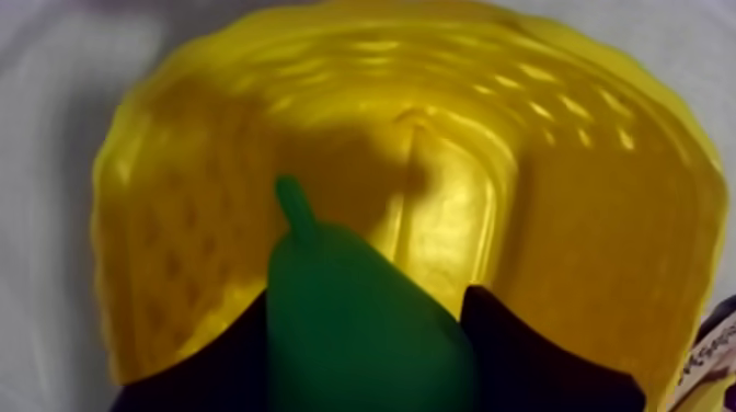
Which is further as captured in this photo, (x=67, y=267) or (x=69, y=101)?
(x=67, y=267)

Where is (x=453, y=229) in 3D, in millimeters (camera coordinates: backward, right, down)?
(-215, 44, 10)

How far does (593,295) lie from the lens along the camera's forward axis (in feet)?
0.517

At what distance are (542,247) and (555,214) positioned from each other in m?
0.018

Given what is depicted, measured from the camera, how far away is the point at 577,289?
6.60 inches

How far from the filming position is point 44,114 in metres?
0.196

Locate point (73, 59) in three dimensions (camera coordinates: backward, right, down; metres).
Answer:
(-0.190, -0.170, -0.087)

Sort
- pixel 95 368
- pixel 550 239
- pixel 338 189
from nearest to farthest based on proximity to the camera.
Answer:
pixel 550 239, pixel 338 189, pixel 95 368

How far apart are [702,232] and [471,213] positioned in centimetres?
12.0

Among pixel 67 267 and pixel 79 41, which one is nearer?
pixel 79 41

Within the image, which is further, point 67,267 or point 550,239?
point 67,267

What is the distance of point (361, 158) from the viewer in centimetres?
20.5

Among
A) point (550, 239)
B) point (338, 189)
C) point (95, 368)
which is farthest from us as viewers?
point (95, 368)

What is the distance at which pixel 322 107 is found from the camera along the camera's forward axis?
18.7cm

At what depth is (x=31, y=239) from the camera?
0.698ft

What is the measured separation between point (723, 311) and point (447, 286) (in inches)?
9.28

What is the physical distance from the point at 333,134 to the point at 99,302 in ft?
0.589

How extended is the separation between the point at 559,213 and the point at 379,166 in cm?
8.9

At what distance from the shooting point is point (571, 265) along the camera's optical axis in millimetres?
173

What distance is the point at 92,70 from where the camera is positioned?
0.193 m

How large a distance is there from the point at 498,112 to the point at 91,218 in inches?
8.96

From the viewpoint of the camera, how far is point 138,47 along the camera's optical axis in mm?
191

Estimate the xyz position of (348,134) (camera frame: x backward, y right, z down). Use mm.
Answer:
(-201, -9, -36)
